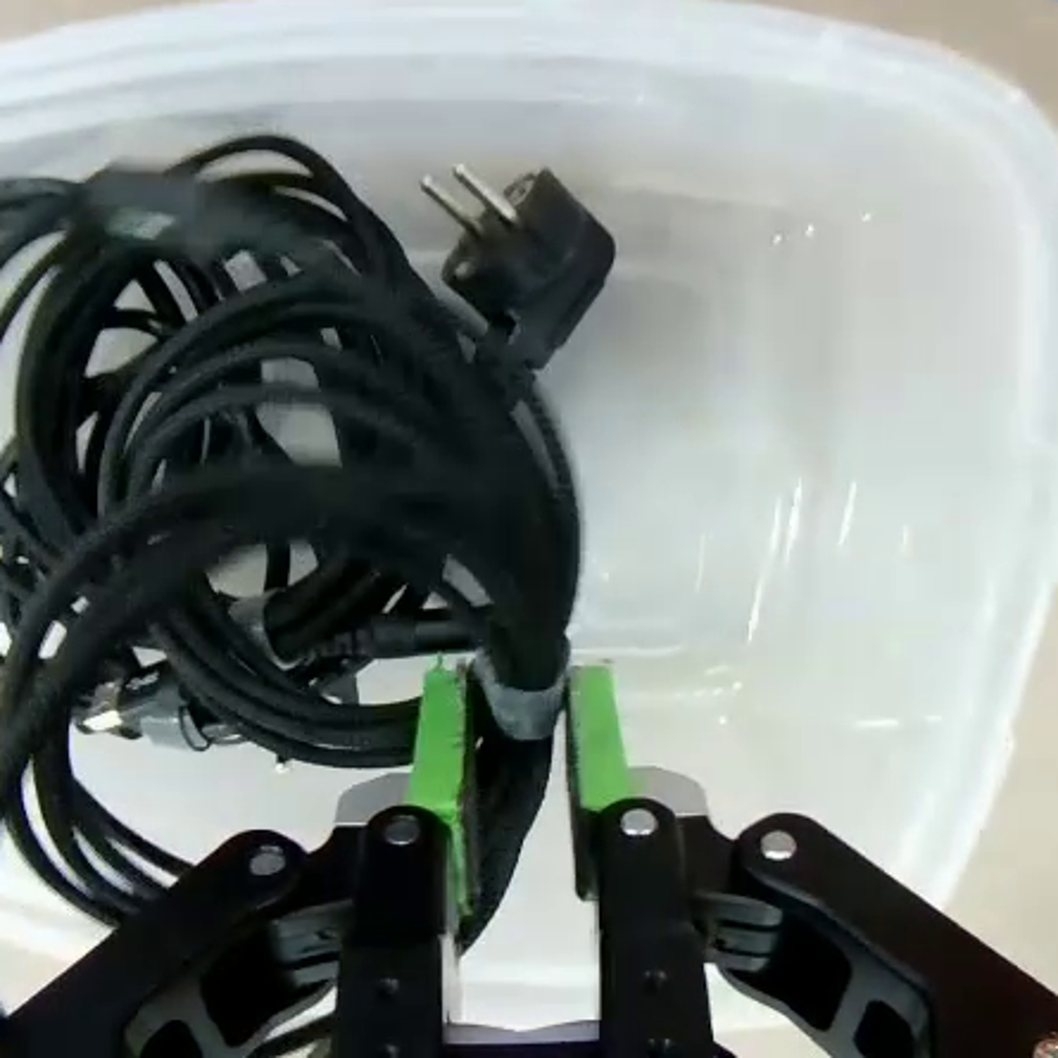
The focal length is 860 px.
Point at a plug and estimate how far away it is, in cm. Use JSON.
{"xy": [531, 262], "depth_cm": 18.8}
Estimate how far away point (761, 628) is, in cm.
26.8
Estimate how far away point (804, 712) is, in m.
0.279
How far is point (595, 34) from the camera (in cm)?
11.6
